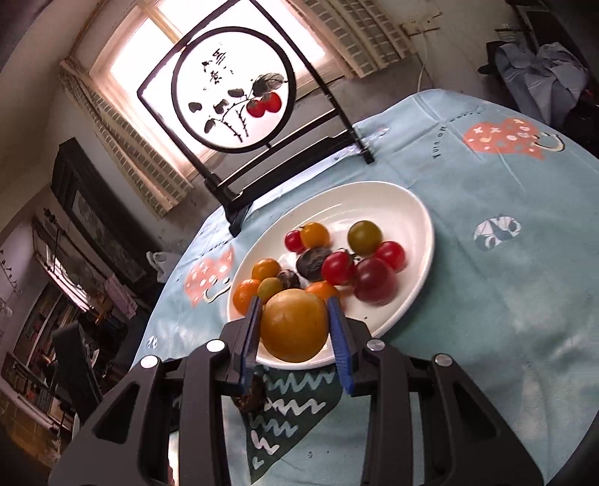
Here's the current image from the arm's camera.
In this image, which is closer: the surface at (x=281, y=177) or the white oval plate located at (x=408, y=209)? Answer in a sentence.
It's the white oval plate located at (x=408, y=209).
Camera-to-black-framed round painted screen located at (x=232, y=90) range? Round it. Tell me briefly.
Somewhere near 39 cm.
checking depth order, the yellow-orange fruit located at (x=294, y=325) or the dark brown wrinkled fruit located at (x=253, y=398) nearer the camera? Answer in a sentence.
The yellow-orange fruit is closer.
